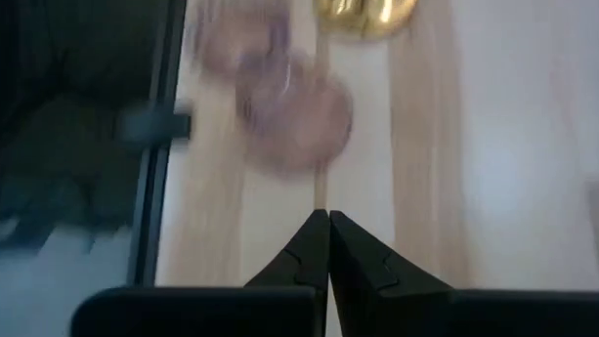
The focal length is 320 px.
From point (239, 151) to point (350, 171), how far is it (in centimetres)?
6.8

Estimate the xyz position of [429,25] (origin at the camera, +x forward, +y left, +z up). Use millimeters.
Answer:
(186, -76, 84)

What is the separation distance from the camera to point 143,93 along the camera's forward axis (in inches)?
8.65

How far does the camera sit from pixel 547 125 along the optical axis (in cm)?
16.1

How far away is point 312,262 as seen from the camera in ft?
0.225

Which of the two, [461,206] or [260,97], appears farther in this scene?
[260,97]

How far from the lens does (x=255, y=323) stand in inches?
1.41

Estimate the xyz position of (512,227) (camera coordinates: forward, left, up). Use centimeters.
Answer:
(15.5, -10.4, -2.9)

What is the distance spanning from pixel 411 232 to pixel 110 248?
0.183 metres

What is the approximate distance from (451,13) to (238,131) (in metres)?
0.144

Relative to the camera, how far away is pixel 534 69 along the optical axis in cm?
16.8

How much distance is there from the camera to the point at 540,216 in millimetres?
154

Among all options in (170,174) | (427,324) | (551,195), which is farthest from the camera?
(170,174)

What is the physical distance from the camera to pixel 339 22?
19.7 centimetres

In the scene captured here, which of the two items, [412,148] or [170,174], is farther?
[170,174]

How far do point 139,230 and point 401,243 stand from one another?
0.158m

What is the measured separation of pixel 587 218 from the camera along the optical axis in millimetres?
149

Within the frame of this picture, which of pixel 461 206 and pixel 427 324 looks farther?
pixel 461 206

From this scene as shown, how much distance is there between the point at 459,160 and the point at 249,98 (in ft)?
0.419

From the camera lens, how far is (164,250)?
0.194 meters

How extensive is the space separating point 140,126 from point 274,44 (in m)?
0.104

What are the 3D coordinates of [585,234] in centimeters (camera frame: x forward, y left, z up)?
(14.8, -13.4, -3.1)

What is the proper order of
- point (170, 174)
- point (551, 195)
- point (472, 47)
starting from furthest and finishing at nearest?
point (170, 174) → point (472, 47) → point (551, 195)
